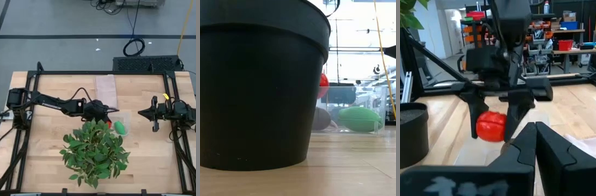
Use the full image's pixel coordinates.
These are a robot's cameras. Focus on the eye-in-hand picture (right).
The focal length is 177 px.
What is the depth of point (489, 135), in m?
0.267
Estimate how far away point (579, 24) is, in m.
3.618
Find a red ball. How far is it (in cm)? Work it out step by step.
Location: (490, 126)
Edge pixels: (489, 141), (492, 111)
Apparent size = sqrt((492 - 489)^2 + (141 - 111)^2) = 30 px
Real size: about 4.6 cm
Depth = focal length * real size / apparent size = 177 * 4.6 / 30 = 27.1 cm
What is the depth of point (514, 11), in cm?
26.6
